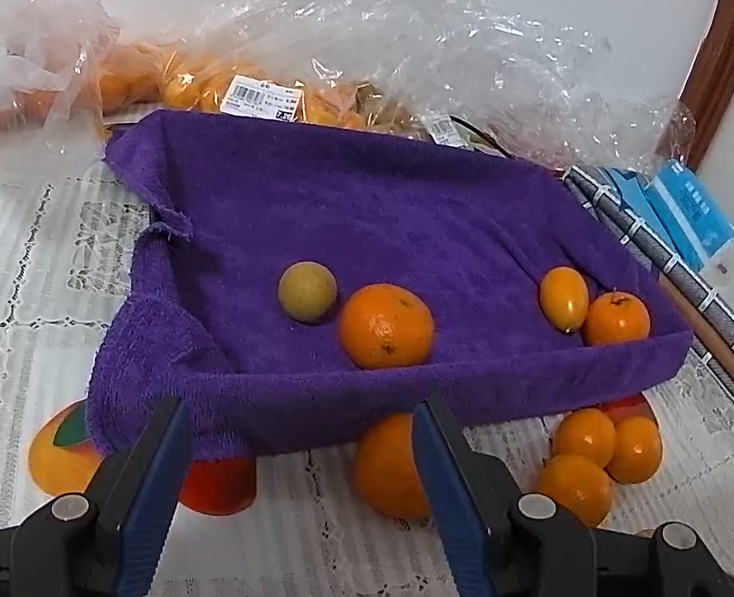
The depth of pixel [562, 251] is 377 mm.
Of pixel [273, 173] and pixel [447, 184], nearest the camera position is pixel [273, 173].
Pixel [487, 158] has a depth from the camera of 398 mm.
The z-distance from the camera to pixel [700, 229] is 407 mm.
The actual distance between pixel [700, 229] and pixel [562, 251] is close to 173 mm.
